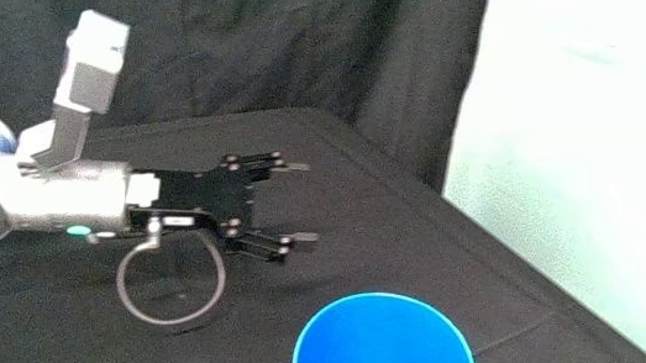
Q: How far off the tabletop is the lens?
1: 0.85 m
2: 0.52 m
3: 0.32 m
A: 3
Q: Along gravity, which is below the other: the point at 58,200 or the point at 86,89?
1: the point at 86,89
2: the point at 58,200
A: 2
